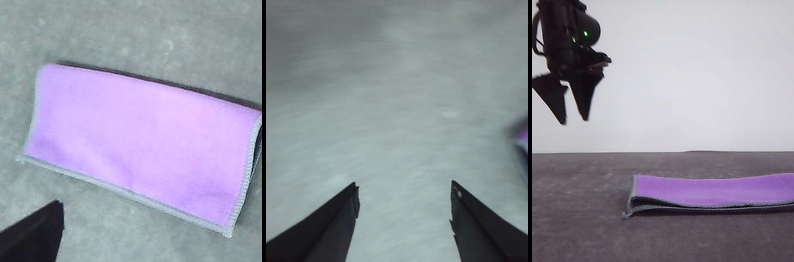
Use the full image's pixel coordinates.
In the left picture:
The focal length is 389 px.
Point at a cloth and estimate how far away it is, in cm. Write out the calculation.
Position in the image: (143, 142)
Endpoints: (120, 194), (160, 81)
Apparent size = √((160 - 120)² + (194 - 81)²) = 120 px
True size ≈ 11.4 cm
Distance from the camera = focal length × true size / apparent size = 389 × 11.4 / 120 = 37.0 cm
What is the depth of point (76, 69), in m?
0.402
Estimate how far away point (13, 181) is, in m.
0.436
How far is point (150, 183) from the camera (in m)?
0.362
